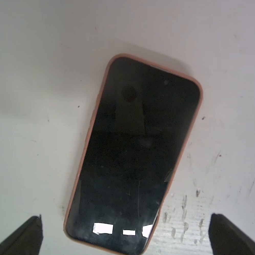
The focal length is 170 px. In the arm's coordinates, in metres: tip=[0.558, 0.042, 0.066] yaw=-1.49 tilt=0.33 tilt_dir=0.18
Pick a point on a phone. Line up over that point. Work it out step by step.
Phone: pixel (135, 156)
Going straight down, the gripper lands at: (127, 185)
Error right in the picture ≈ 0.006 m
Error up in the picture ≈ 0.024 m
Picture right, in the arm's axes = (cos(yaw), sin(yaw)) = (cos(-1.49), sin(-1.49)) = (0.081, -0.997)
Picture up, in the arm's axes = (-sin(yaw), cos(yaw)) = (0.997, 0.081)
Move = error right × picture right + error up × picture up = 0.006 × (0.081, -0.997) + 0.024 × (0.997, 0.081) = (0.024, -0.004) m
New position = tip + move = (0.558, 0.042) + (0.024, -0.004) = (0.582, 0.038) m
Distance to move = √(0.024² + (-0.004)²) = 0.024 m
Lined up already (within 0.02 m)? 0.024 ≥ 0.02, so no
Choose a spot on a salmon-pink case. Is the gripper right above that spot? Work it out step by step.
Salmon-pink case: pixel (77, 177)
Going straight down, the gripper lands at: (127, 185)
Error right in the picture ≈ -0.042 m
Error up in the picture ≈ 0.006 m
Picture right, in the arm's axes = (cos(yaw), sin(yaw)) = (cos(-1.49), sin(-1.49)) = (0.081, -0.997)
Picture up, in the arm's axes = (-sin(yaw), cos(yaw)) = (0.997, 0.081)
Move = error right × picture right + error up × picture up = -0.042 × (0.081, -0.997) + 0.006 × (0.997, 0.081) = (0.003, 0.042) m
New position = tip + move = (0.558, 0.042) + (0.003, 0.042) = (0.561, 0.084) m
Distance to move = √(0.003² + 0.042²) = 0.042 m
Lined up (within 0.02 m)? 0.042 ≥ 0.02, so no
